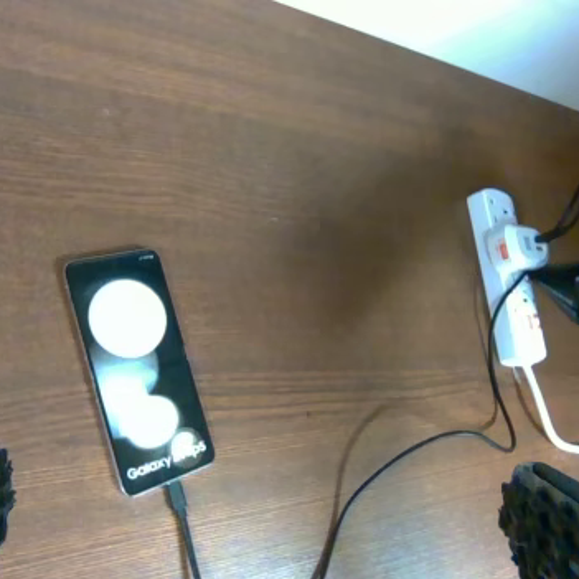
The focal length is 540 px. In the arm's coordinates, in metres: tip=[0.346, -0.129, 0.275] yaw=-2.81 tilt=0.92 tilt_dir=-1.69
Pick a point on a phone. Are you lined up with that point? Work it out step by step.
Phone: at (152, 409)
Spot straight below the gripper: (31, 483)
Error right in the image ≈ 0.073 m
Error up in the image ≈ 0.051 m
Image right, in the arm's axes = (cos(yaw), sin(yaw)) = (cos(-2.81), sin(-2.81)) = (-0.946, -0.326)
Image up, in the arm's axes = (-sin(yaw), cos(yaw)) = (0.326, -0.946)
Move = error right × image right + error up × image up = 0.073 × (-0.946, -0.326) + 0.051 × (0.326, -0.946) = (-0.052, -0.072) m
New position = tip + move = (0.346, -0.129) + (-0.052, -0.072) = (0.294, -0.201) m
Distance to move = √((-0.052)² + (-0.072)²) = 0.089 m
Lined up (within 0.02 m)? 0.089 ≥ 0.02, so no
